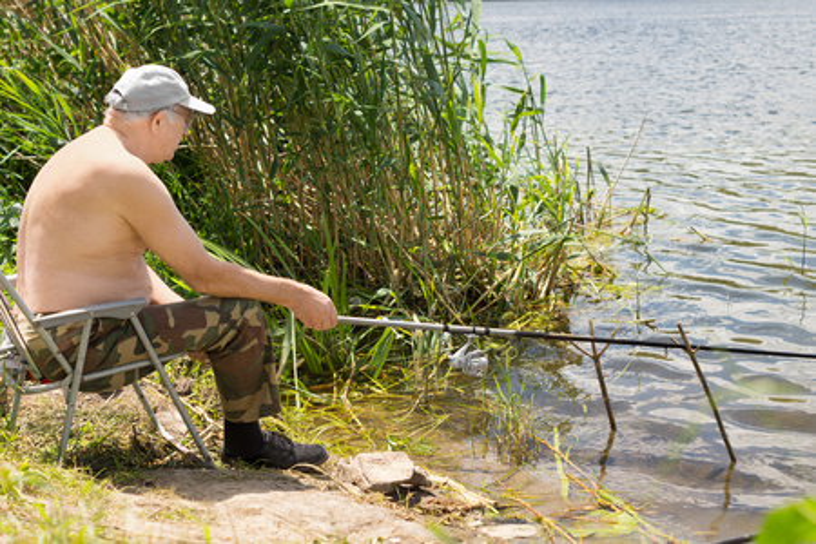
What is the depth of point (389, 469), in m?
3.098
